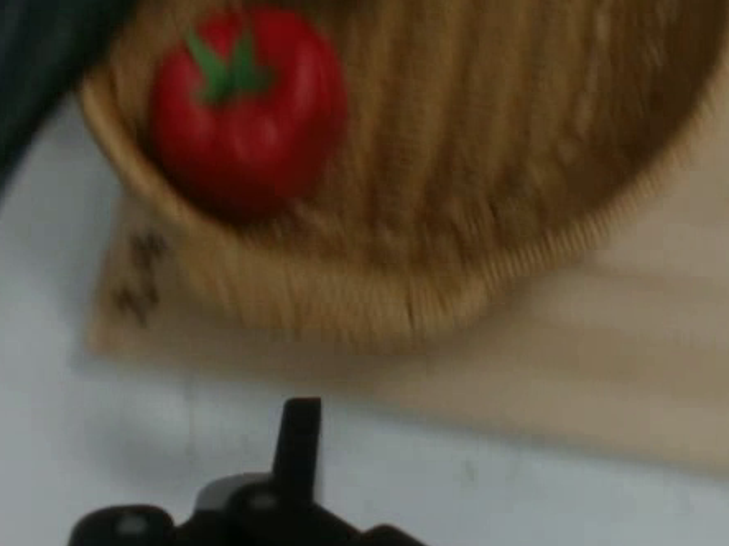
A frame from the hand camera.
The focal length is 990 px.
How far back from the lens is the woven wicker basket at column 570, row 102? -> 426 mm
How far back from the lens is the red tomato at column 249, row 109? -> 385 mm
How far back from the lens is the surface at column 387, row 106? -> 435 mm
